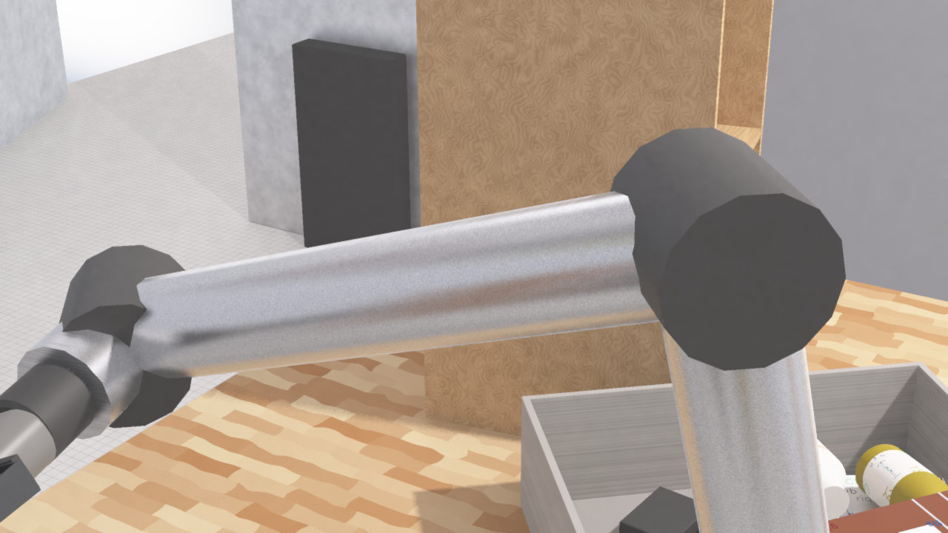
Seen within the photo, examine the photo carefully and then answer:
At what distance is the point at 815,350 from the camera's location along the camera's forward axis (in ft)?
5.18

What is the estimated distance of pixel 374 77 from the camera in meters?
3.81

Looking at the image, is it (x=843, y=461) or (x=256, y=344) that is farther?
(x=843, y=461)

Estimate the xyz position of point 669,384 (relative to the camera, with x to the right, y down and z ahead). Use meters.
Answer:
(0.186, 0.112, 1.259)

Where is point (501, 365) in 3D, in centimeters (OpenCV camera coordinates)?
(2.8, 10.3, 137.9)

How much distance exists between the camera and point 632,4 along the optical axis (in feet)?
3.88

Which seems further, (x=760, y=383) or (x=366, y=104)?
(x=366, y=104)

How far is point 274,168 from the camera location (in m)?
4.25

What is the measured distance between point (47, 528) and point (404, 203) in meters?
2.76

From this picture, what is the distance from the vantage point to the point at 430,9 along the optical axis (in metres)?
1.25

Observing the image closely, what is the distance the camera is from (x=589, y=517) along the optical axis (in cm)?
126.3

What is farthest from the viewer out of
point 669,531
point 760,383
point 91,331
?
point 669,531

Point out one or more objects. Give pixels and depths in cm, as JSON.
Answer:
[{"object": "bottle", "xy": [894, 476], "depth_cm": 111.2}]

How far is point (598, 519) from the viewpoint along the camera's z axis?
4.131 ft

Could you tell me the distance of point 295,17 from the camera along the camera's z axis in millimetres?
3986

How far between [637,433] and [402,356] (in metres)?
0.39

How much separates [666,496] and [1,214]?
3734 mm
